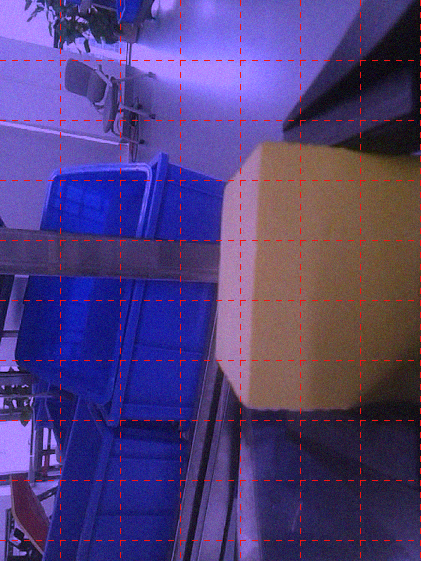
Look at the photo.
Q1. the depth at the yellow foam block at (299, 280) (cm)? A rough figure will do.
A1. Around 8 cm

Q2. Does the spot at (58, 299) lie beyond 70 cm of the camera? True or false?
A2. True

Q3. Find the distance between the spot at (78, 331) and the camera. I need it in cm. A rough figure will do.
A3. Around 109 cm

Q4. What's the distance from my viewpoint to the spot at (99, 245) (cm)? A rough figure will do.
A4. Around 63 cm

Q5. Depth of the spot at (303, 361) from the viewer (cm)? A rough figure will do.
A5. Around 8 cm

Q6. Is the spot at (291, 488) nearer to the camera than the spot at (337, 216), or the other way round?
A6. The spot at (337, 216)

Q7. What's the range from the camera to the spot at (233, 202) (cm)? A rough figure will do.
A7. Around 10 cm

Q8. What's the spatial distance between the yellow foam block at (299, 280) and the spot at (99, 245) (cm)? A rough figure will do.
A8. Around 58 cm

